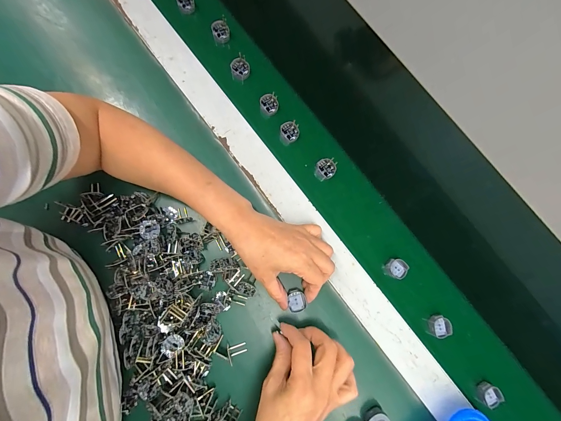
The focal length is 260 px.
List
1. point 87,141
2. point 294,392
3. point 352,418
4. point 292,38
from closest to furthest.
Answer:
point 294,392, point 87,141, point 352,418, point 292,38

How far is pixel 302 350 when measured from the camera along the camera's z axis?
11.08 inches

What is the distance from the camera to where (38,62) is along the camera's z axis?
40.1cm

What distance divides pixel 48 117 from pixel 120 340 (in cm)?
24.5

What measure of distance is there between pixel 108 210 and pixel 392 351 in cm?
41.8

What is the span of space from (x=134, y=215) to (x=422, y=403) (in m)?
0.441

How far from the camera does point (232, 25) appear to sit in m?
0.420

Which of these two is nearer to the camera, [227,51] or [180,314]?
[180,314]

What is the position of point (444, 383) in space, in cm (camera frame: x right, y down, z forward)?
(21.5, 22.8, 34.2)

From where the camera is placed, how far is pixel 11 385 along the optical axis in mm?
195

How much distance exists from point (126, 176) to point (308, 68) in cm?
99.8

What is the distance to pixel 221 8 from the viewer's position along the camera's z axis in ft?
1.346

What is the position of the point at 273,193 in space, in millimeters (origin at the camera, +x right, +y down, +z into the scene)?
(-9, -24, 364)

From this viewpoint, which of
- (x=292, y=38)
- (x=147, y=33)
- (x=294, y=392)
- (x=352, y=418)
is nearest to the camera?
(x=294, y=392)

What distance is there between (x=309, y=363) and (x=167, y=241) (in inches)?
8.80

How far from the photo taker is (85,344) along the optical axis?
0.247 meters

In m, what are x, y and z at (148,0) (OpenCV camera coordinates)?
(-0.202, -0.322, 0.399)

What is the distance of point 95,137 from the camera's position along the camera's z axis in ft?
0.961

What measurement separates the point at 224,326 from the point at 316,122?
0.330 m

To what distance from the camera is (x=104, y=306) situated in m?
0.282

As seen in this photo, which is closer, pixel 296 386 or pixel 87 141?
pixel 296 386

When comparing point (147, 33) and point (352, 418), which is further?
point (147, 33)

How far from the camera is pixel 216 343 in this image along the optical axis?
31.7 centimetres
